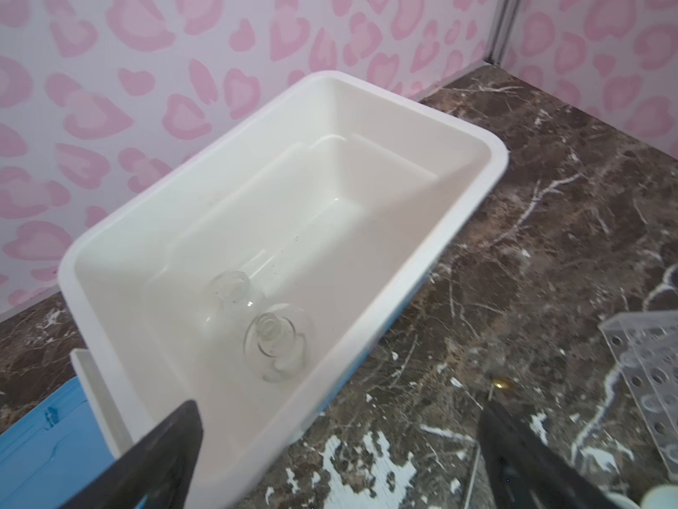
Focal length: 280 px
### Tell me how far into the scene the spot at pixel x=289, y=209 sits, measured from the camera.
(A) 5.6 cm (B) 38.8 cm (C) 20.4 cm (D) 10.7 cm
B

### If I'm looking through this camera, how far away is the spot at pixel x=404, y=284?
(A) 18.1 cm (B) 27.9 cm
A

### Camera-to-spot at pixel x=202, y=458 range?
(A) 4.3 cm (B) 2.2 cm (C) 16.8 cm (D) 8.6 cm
C

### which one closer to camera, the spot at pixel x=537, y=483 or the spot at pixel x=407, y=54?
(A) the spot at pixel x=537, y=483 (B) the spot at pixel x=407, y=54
A

